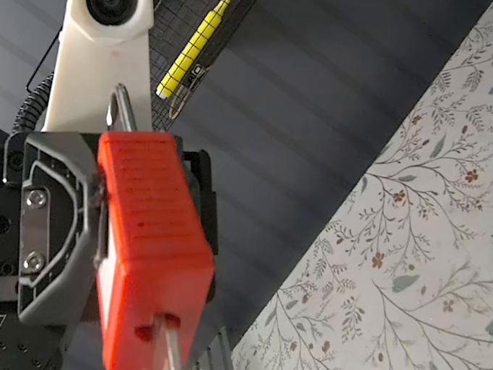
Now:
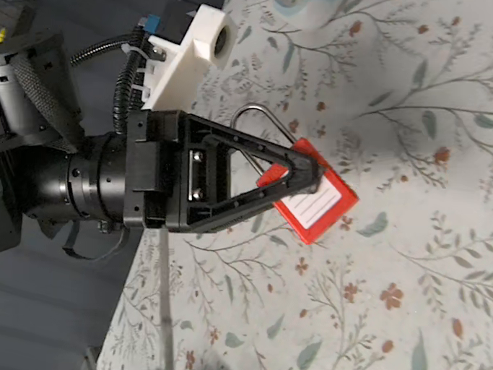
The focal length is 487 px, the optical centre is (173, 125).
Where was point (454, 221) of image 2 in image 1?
out of view
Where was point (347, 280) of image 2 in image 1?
out of view
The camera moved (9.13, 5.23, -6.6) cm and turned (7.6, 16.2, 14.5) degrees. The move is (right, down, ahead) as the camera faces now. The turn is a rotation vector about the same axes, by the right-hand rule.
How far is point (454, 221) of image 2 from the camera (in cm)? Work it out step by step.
Same point in image 1: out of view, so can't triangulate
Depth by eye ≈ 29.9 cm
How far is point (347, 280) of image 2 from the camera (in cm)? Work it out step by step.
Same point in image 1: out of view, so can't triangulate
Depth by eye ≈ 35.8 cm
